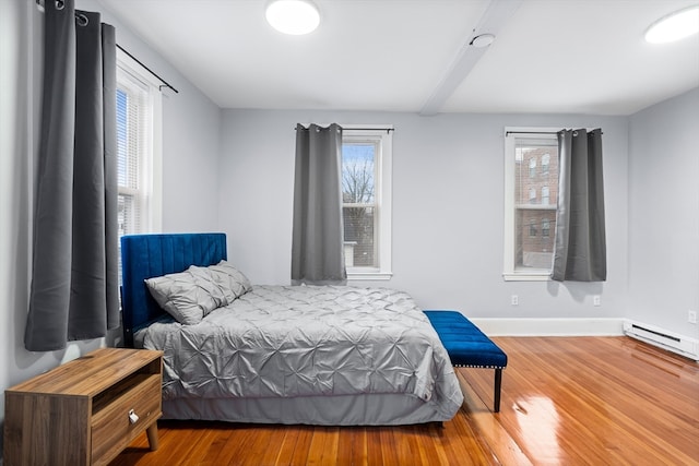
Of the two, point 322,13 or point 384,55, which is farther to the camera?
point 384,55

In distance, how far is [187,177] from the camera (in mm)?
3082

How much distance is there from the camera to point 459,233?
3.88 metres

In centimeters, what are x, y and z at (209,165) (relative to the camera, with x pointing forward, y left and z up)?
(353, 147, 71)

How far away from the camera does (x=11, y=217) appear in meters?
1.53

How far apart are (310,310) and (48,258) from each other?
1.56 meters

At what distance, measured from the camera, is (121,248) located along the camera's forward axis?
82.9 inches

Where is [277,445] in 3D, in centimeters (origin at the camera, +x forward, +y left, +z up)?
(194, 41, -122)

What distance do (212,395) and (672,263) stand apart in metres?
4.41

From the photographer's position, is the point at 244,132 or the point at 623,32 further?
the point at 244,132

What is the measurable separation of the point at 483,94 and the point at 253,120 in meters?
2.45

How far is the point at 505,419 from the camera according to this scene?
2197mm

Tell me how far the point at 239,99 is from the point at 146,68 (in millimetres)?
1185

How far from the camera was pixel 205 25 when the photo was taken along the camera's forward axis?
225 centimetres

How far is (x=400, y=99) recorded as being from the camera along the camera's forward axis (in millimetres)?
3469

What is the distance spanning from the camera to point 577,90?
324cm

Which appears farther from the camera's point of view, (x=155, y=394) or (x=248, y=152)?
(x=248, y=152)

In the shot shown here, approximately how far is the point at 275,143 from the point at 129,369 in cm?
276

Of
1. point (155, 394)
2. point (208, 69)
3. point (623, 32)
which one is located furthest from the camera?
point (208, 69)

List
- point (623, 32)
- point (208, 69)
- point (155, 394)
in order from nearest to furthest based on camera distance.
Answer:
point (155, 394), point (623, 32), point (208, 69)

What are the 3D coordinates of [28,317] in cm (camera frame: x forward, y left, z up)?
(157, 149, -39)

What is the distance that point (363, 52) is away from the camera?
256cm

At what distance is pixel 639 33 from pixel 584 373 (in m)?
2.63
